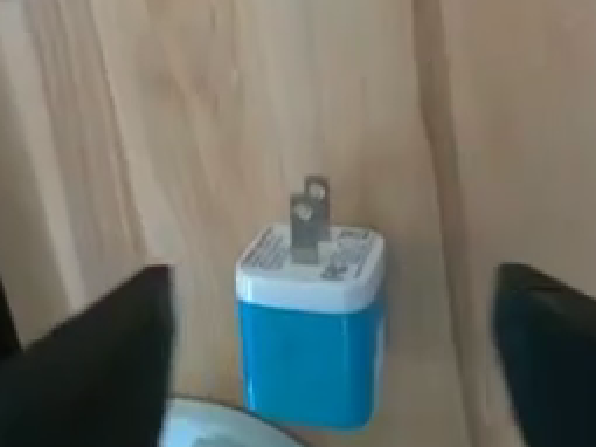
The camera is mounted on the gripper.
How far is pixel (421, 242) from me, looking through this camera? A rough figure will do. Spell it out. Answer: nineteen centimetres
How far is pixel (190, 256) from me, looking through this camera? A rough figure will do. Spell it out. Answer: twenty-one centimetres
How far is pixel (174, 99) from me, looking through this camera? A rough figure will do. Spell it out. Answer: nineteen centimetres
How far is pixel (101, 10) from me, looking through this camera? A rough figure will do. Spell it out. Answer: nineteen centimetres
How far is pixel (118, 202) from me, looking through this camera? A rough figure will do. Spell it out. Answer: twenty-one centimetres
